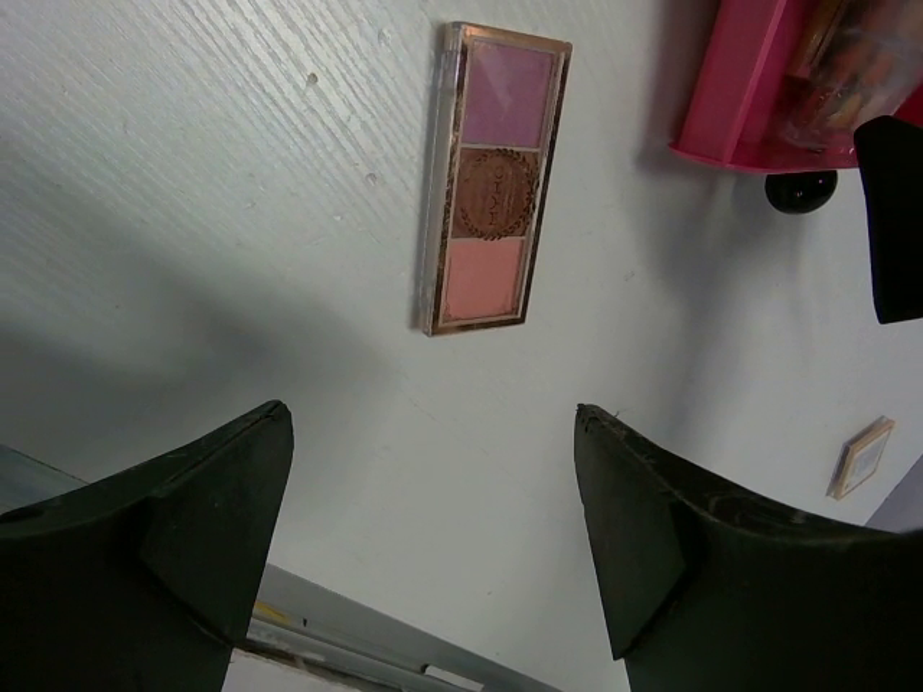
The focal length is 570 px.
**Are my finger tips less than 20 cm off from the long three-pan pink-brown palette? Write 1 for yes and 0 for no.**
1

